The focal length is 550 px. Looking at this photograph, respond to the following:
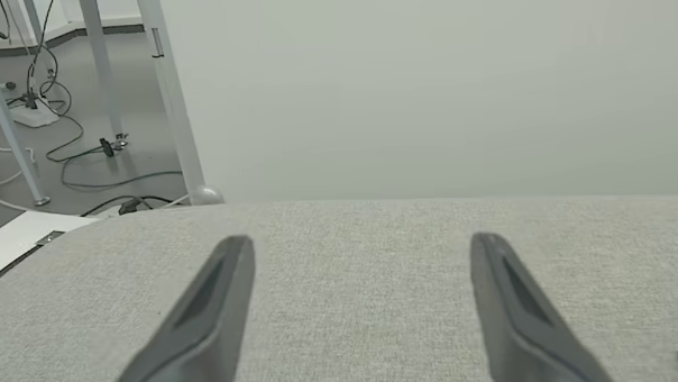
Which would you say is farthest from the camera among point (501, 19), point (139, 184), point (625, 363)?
point (139, 184)

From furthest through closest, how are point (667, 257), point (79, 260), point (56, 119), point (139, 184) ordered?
1. point (56, 119)
2. point (139, 184)
3. point (79, 260)
4. point (667, 257)

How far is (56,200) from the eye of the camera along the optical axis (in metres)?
1.327

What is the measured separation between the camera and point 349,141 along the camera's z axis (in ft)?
2.193

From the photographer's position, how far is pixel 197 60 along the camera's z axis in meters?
0.655

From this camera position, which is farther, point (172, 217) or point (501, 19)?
point (501, 19)

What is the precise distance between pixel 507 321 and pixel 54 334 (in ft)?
1.040

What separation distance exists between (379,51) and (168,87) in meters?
0.267

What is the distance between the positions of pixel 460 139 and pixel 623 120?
17.3 centimetres

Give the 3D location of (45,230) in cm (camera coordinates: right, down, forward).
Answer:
(-44.7, 6.1, 82.9)

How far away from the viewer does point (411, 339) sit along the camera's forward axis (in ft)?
0.919

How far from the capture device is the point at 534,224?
37.7 centimetres

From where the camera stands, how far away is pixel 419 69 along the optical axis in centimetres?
60.7

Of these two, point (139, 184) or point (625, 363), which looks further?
point (139, 184)

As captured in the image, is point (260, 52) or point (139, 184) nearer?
point (260, 52)

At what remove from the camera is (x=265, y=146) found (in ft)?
2.290

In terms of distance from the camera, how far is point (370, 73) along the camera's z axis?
0.621 m

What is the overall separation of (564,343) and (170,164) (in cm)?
149.8

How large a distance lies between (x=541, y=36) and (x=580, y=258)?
12.39 inches

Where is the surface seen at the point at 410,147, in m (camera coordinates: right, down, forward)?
(0.085, -0.052, 0.657)

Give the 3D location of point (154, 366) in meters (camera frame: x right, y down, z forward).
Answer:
(-0.025, 0.024, 0.072)

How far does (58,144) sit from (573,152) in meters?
1.552

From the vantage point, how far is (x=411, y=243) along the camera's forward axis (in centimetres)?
36.5
